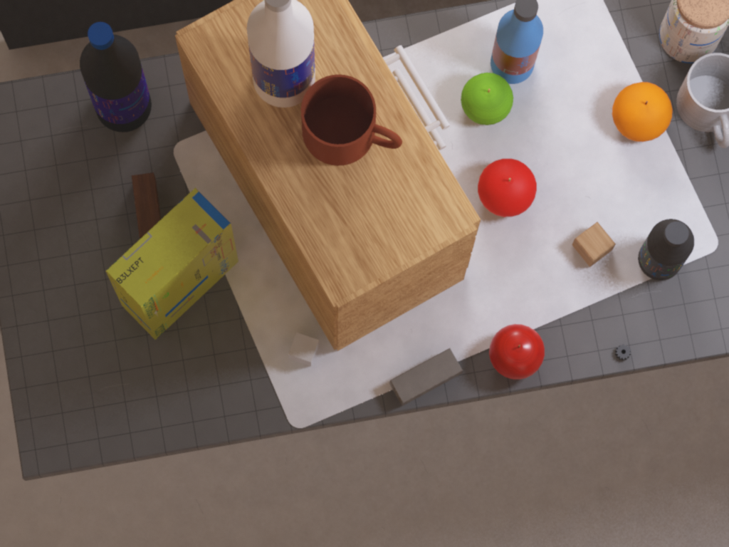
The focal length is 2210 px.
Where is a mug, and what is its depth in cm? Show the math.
Pixel: (342, 121)
Endpoints: (331, 75), (359, 159)
Span in pixels = √((359 − 331)² + (159 − 75)²) = 89 px
Physical span ≈ 10.8 cm
Depth = focal length × physical span / span in pixels = 2210 × 10.8 / 89 = 268.2 cm
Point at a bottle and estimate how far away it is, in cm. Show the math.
Pixel: (114, 80)
Endpoints: (86, 85), (141, 67)
Span in pixels = √((141 − 86)² + (85 − 67)²) = 58 px
Physical span ≈ 7.4 cm
Depth = focal length × physical span / span in pixels = 2210 × 7.4 / 58 = 282.0 cm
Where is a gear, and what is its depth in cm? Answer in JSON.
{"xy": [623, 349], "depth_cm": 290.5}
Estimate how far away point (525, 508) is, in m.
3.67
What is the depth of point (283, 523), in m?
3.66
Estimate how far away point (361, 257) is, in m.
2.64
